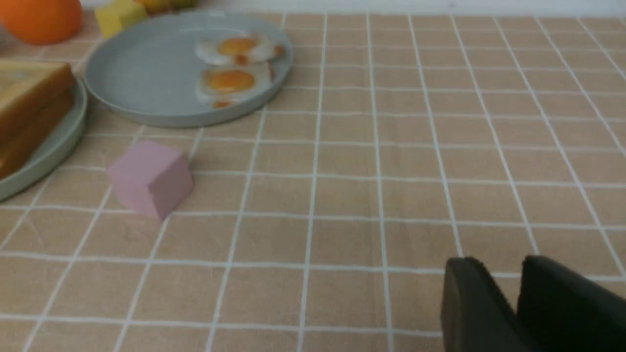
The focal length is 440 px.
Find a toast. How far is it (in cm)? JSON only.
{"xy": [33, 81], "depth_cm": 34.1}
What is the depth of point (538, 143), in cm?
35.0
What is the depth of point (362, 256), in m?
0.275
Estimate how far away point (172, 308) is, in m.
0.251
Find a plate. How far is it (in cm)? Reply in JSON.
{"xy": [144, 69], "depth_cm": 42.3}
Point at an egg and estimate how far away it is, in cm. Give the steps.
Location: (246, 49)
Edge pixels: (198, 56), (279, 44)
Size in the image = √((279 − 198)² + (56 − 44)²) = 82 px
Actual size ≈ 7.9 cm
Depth = focal length × actual size / size in the image = 440 × 7.9 / 82 = 42.4 cm
